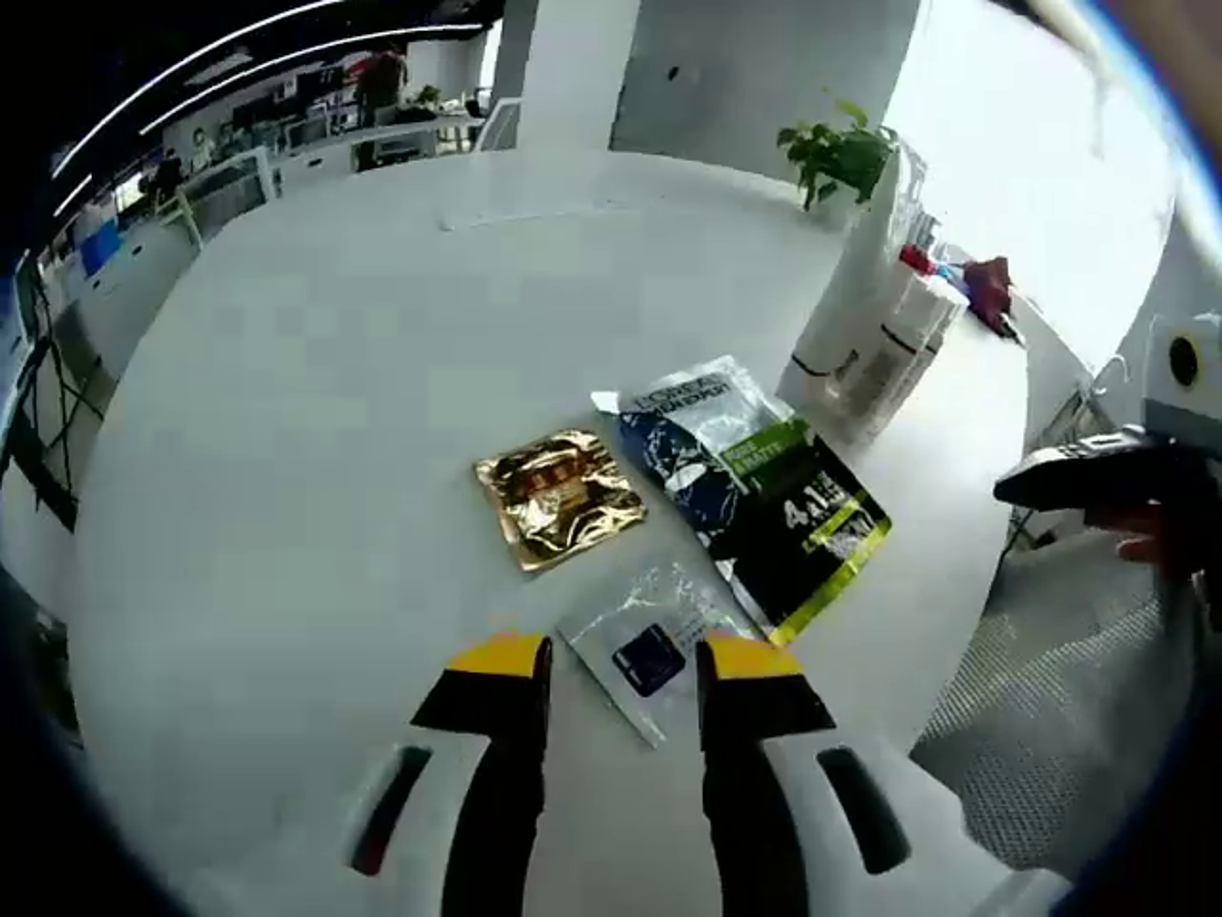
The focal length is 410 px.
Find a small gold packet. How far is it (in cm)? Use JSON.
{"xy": [562, 495], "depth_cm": 18.2}
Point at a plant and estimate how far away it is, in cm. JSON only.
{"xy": [833, 157], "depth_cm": 62.8}
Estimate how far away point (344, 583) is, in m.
0.137
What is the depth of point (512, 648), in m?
0.094
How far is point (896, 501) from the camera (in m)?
0.215
